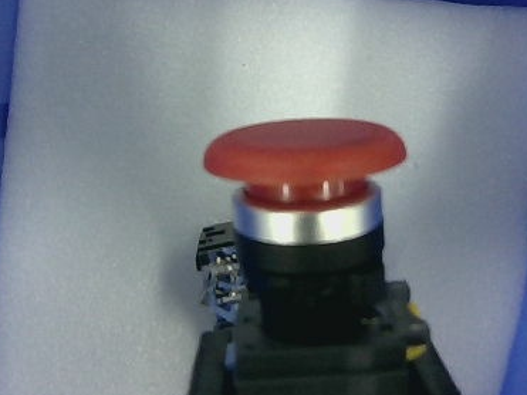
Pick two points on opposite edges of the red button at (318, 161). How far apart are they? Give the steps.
Real span: about 4.4 cm
Edges: (205, 161), (401, 161)
Span in pixels = 401 - 205 = 196 px
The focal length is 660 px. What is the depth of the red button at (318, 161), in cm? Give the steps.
Depth = focal length * real span / span in pixels = 660 * 4.4 / 196 = 14.8 cm
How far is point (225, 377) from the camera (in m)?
0.138
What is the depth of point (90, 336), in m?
0.213
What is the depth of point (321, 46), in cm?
20.8
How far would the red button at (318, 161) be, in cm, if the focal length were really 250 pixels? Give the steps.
Depth = focal length * real span / span in pixels = 250 * 4.4 / 196 = 5.6 cm
